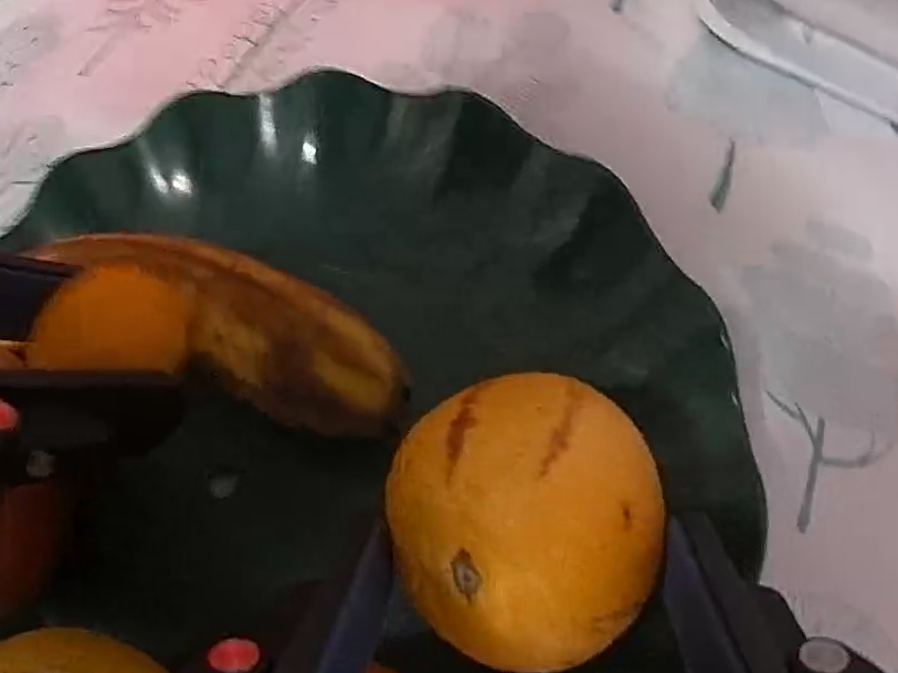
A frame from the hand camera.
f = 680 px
Not the length, the width: how wide is the yellow-orange round fruit at pixel (526,504) in centimetres? Round it. Answer: around 4 centimetres
Which of the dark green scalloped plate or the yellow-orange round fruit at pixel (526,504) is the shorter distance from the camera? Answer: the yellow-orange round fruit
What is the distance between the dark green scalloped plate at pixel (496,254) and the yellow-orange round fruit at pixel (526,504), measured point to point in centimetres? Round it. Answer: around 9 centimetres
